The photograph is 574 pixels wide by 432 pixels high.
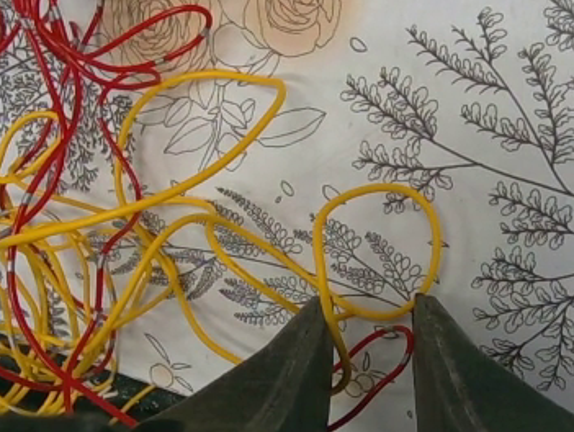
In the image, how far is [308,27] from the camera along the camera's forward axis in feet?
0.519

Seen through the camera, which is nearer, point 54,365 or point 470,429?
point 470,429

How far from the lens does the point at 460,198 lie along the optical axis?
14.5 cm

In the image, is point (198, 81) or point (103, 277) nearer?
point (198, 81)

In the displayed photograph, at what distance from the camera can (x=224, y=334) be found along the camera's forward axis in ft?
0.607

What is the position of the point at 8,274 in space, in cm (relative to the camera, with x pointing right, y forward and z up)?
(-8.7, 21.6, -1.9)

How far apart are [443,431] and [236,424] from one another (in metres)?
0.028

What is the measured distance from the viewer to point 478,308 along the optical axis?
14.7 cm

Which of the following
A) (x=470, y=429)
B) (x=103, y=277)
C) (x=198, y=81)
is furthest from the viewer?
(x=103, y=277)

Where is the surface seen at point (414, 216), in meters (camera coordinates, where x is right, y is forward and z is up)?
(0.031, 0.152, 0.000)

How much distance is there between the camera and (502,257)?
5.61 inches

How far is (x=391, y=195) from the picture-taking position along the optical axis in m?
0.154

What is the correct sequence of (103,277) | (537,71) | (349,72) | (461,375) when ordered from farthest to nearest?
(103,277) → (349,72) → (537,71) → (461,375)

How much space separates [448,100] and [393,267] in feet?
0.139

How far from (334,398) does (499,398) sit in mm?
92

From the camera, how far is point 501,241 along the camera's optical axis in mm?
142

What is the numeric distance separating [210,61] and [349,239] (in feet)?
0.196

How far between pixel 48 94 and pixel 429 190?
0.396 ft

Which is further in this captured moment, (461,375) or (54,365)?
(54,365)

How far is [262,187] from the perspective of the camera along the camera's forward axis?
0.171m

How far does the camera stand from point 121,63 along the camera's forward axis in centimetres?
18.8

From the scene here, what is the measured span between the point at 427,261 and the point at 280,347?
56 mm

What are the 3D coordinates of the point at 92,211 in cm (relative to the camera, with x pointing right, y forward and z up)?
(-5.7, 20.2, 0.1)
